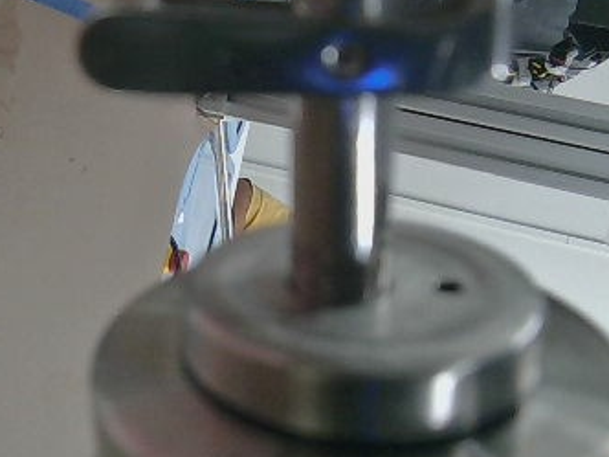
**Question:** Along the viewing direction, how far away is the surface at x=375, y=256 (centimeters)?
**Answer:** The depth is 13.6 cm.

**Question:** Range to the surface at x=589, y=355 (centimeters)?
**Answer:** About 15.7 cm.

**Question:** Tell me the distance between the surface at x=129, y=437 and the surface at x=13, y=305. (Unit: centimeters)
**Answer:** I get 30.1 cm.

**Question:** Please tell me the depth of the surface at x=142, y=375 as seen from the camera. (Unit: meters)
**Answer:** About 0.140 m.

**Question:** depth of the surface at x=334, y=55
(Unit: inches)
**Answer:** 4.6 in or so.

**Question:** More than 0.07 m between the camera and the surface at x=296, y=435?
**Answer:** yes

